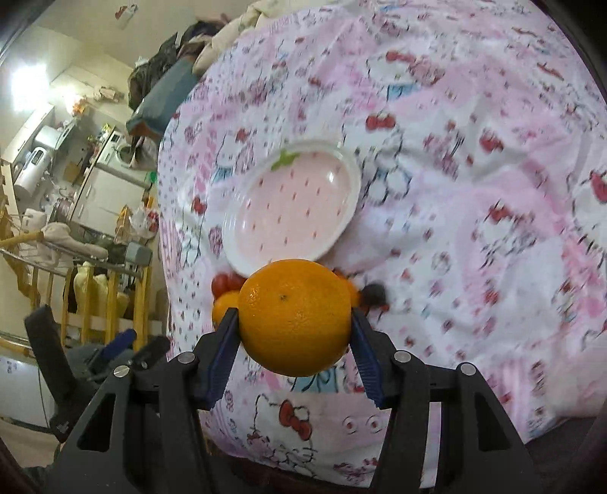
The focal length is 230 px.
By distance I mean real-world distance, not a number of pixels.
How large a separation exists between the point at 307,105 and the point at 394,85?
0.478ft

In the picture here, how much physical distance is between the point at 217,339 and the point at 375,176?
224mm

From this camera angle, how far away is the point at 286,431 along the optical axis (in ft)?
0.638

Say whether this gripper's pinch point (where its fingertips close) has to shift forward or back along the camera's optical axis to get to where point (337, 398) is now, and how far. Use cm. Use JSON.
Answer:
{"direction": "forward", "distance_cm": 5.3}

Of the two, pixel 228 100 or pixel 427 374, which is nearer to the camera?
pixel 427 374

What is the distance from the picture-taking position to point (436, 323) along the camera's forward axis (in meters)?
0.157

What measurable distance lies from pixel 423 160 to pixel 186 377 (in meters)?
0.260

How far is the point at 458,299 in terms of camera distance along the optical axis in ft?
0.499

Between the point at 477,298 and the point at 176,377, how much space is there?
201 mm

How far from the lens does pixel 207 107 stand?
0.497 m

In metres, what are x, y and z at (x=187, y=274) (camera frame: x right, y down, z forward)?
(-0.176, 0.036, 0.357)

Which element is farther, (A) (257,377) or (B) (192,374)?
(A) (257,377)

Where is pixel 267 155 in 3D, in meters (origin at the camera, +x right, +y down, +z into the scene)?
(-0.043, -0.157, 0.355)

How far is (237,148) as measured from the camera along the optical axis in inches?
15.85

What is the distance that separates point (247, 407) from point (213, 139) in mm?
497

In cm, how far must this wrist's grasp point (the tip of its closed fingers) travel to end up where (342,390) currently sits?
11.2

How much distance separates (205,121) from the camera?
49.5 centimetres

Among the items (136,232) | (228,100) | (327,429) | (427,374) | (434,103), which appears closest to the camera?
(427,374)

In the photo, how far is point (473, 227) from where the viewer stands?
0.165 metres

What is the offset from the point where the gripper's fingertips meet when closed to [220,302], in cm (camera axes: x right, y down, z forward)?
(-8.6, 2.1, 13.0)

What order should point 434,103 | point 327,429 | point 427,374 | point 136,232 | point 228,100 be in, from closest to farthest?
point 427,374 < point 327,429 < point 434,103 < point 228,100 < point 136,232

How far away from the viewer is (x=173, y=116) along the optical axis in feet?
1.581

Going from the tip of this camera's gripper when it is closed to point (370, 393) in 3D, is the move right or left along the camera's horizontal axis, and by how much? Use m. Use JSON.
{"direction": "right", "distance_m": 0.026}

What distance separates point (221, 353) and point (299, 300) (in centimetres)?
4.2

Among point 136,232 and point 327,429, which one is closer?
point 327,429

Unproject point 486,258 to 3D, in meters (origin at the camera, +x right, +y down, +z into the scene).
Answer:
(0.161, 0.005, 0.147)

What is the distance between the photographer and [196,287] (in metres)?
0.341
